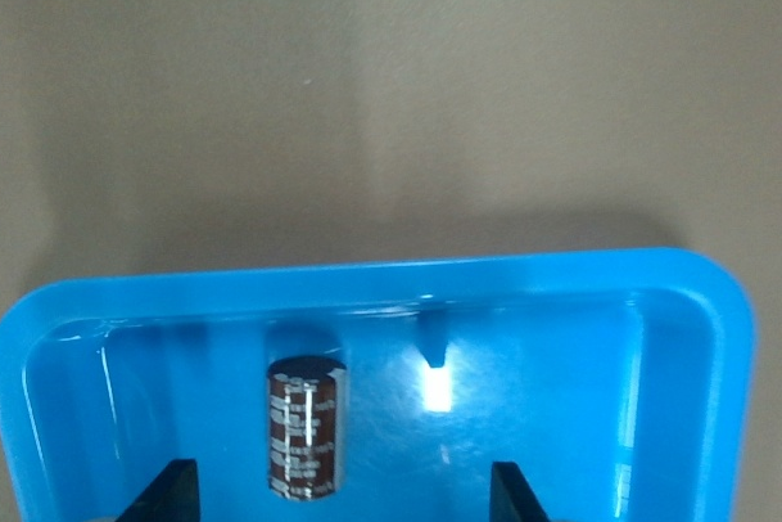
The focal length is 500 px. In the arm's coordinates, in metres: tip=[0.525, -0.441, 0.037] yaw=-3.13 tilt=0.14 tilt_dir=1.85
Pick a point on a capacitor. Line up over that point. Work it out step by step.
Capacitor: pixel (306, 428)
Going straight down, the gripper lands at: (345, 459)
Error right in the image ≈ -0.013 m
Error up in the image ≈ 0.016 m
Image right, in the arm's axes = (cos(yaw), sin(yaw)) = (cos(-3.13), sin(-3.13)) = (-1.000, -0.012)
Image up, in the arm's axes = (-sin(yaw), cos(yaw)) = (0.012, -1.000)
Move = error right × image right + error up × image up = -0.013 × (-1.000, -0.012) + 0.016 × (0.012, -1.000) = (0.013, -0.016) m
Goal = tip + move = (0.525, -0.441) + (0.013, -0.016) = (0.538, -0.457) m
Distance to move = √(0.013² + (-0.016)²) = 0.021 m
Lined up to begin with (within 0.02 m)? 0.021 ≥ 0.02, so no
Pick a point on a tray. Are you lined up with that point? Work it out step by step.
Tray: pixel (373, 274)
Going straight down, the gripper lands at: (345, 459)
Error right in the image ≈ 0.012 m
Error up in the image ≈ 0.070 m
Image right, in the arm's axes = (cos(yaw), sin(yaw)) = (cos(-3.13), sin(-3.13)) = (-1.000, -0.012)
Image up, in the arm's axes = (-sin(yaw), cos(yaw)) = (0.012, -1.000)
Move = error right × image right + error up × image up = 0.012 × (-1.000, -0.012) + 0.070 × (0.012, -1.000) = (-0.011, -0.070) m
Goal = tip + move = (0.525, -0.441) + (-0.011, -0.070) = (0.514, -0.511) m
Distance to move = √((-0.011)² + (-0.070)²) = 0.071 m
Lined up (within 0.02 m)? 0.071 ≥ 0.02, so no
